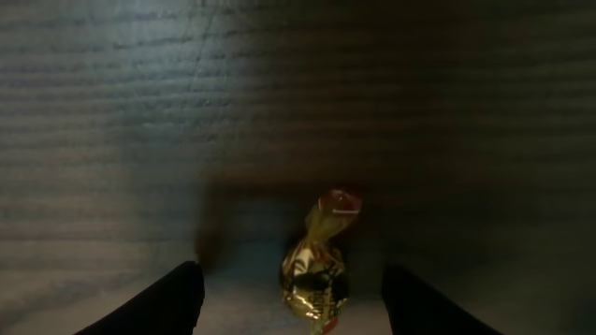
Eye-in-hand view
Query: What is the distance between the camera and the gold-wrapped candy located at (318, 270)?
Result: I'd say 0.088 m.
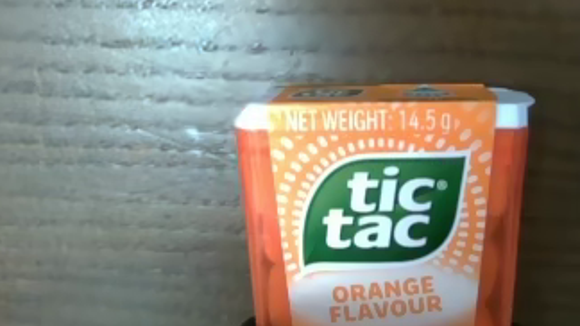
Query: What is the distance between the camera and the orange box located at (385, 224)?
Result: I'd say 0.071 m.
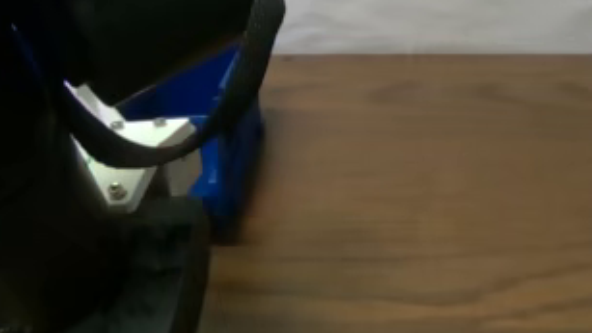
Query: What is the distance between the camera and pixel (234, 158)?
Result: I'd say 0.391 m.
